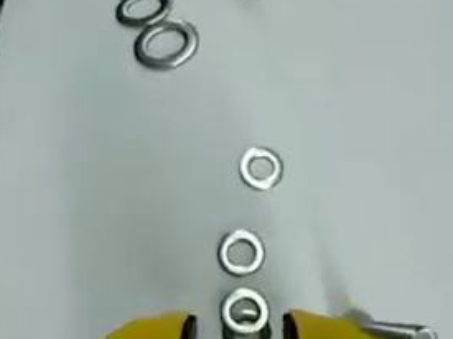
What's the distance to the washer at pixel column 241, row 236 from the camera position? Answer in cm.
That's 14.3 cm.

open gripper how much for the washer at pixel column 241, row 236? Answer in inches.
0.7 in wide.

